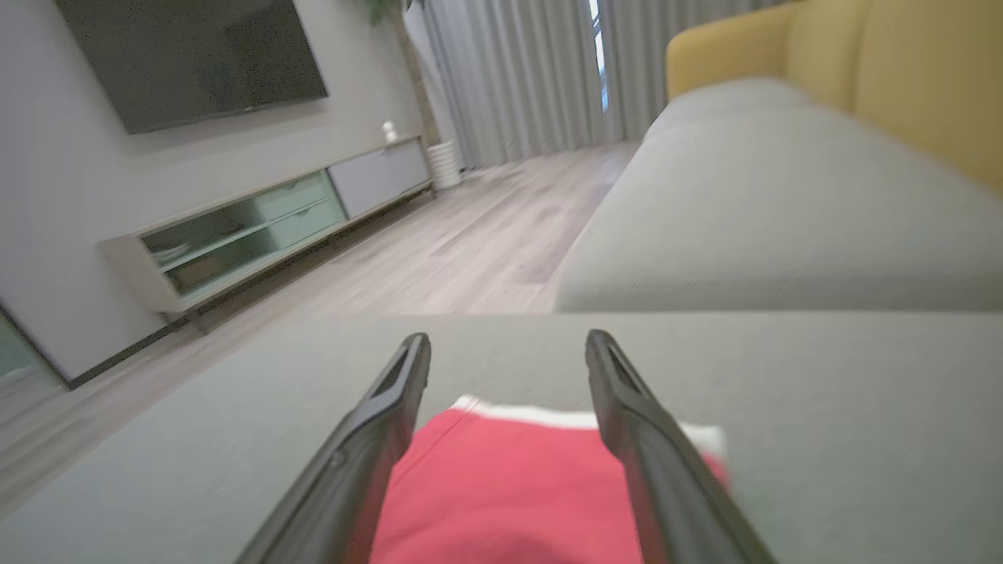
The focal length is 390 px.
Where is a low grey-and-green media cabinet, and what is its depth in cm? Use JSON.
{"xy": [258, 227], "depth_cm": 191.2}
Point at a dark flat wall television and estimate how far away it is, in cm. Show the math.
Location: (197, 56)
Endpoints: (90, 66), (317, 66)
Size in pixels = 317 - 90 = 227 px
Real size ≈ 114.6 cm
Depth = focal length * real size / size in pixels = 390 * 114.6 / 227 = 196.9 cm
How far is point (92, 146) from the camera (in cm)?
154.6
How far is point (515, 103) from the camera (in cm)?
344.5
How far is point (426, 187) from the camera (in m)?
3.10
